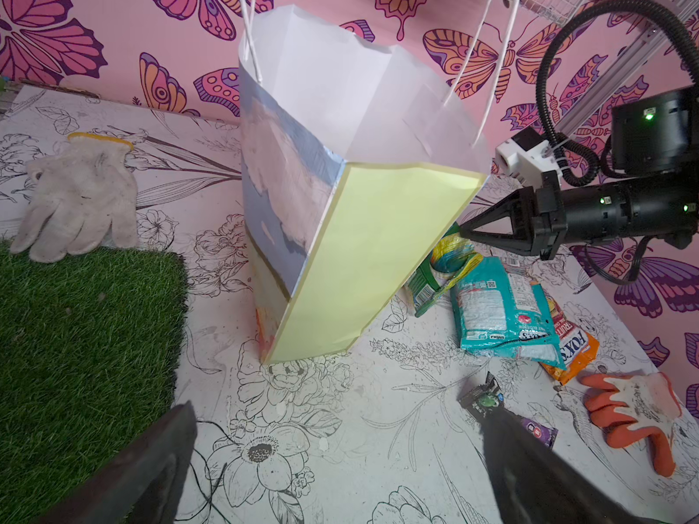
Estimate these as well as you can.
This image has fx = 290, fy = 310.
- What's the z-distance of the paper bag seen at (x=370, y=253) from the camera?
1: 12 cm
2: 23 cm
- 2
- What's the range from the camera to the spot at (x=51, y=233)?
1: 31 cm
2: 44 cm
- 1
- Distance of the paper bag seen at (x=370, y=253) relative to the spot at (x=217, y=110)?
1: 51 cm
2: 81 cm
- 1
- Where along the depth axis is the spot at (x=391, y=434), counting from the camera?
1: 75 cm
2: 35 cm
- 2
- camera to the spot at (x=447, y=416) distance pls
1: 39 cm
2: 19 cm
3: 79 cm
- 1
